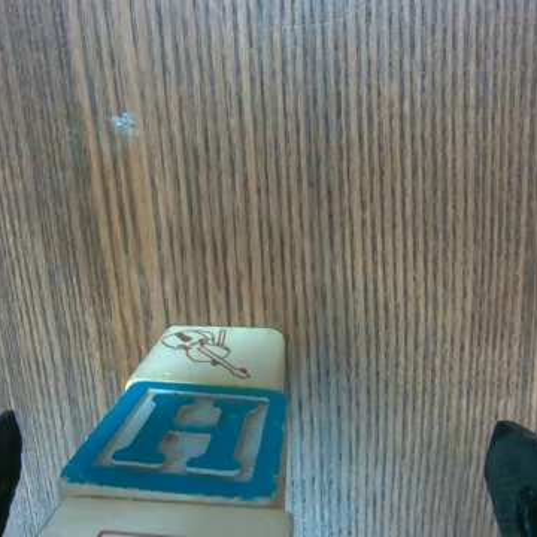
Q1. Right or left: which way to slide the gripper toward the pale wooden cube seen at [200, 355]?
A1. Left

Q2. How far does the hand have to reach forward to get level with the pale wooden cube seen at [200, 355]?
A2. Around 0.7 in

